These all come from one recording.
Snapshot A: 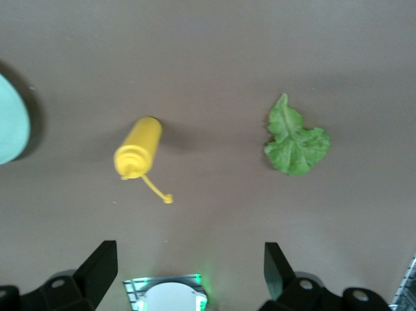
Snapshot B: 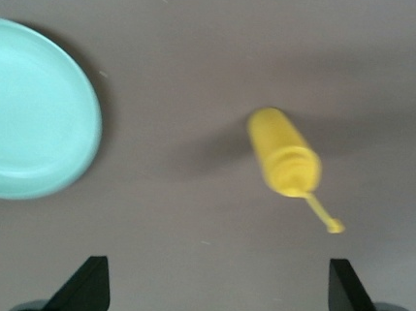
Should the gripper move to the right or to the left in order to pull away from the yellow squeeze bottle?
left
